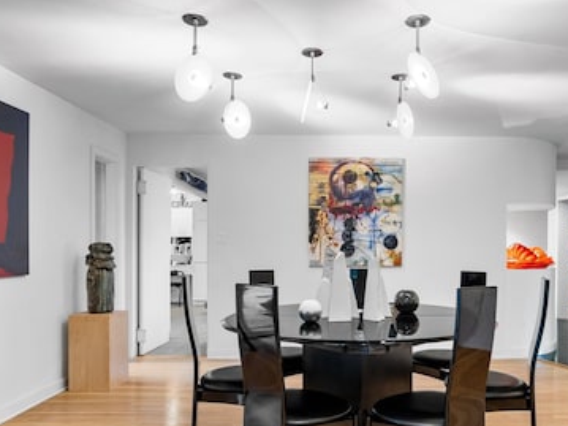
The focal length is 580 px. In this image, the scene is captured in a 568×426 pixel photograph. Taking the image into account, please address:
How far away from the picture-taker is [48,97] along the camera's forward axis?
4818 mm

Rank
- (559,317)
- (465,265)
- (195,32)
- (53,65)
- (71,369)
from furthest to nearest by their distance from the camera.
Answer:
(559,317) → (465,265) → (71,369) → (53,65) → (195,32)

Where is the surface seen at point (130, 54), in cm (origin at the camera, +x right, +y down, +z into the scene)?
(-92, -96, 382)

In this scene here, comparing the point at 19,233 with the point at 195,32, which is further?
the point at 19,233

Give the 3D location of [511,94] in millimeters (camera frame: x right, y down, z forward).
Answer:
(1751, -913, 4365)

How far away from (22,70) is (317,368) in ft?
9.46

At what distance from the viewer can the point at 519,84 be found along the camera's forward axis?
412 centimetres

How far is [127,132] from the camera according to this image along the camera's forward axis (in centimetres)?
639

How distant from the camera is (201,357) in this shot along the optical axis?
628cm

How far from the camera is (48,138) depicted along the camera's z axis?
4795mm

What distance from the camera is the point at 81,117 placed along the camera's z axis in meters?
5.39

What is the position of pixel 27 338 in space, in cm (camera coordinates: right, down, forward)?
(-182, 91, 440)

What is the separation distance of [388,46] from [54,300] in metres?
3.21

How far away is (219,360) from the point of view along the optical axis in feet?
19.8

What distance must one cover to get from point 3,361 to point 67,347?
90 cm

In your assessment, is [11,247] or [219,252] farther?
[219,252]

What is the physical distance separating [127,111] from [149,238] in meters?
1.75

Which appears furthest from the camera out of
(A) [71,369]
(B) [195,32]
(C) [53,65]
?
(A) [71,369]

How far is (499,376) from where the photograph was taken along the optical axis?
2945mm

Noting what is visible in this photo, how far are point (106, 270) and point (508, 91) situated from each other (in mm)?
3537

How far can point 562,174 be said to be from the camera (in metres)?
8.22

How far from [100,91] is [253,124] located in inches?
59.0

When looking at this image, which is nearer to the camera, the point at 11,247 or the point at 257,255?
the point at 11,247
